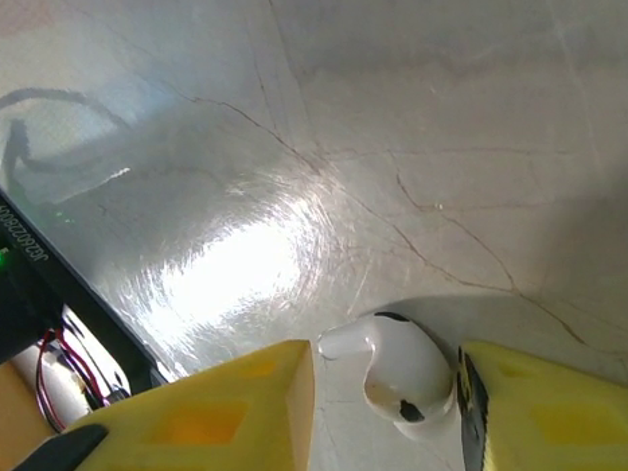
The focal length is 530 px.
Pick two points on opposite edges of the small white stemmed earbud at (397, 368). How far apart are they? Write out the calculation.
True size ≈ 2.6 cm
Edge pixels: (345, 324), (452, 414)
Size in pixels = √((452 - 345)² + (414 - 324)²) = 140 px
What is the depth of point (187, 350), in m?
0.187
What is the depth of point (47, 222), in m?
0.238
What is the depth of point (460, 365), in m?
0.089
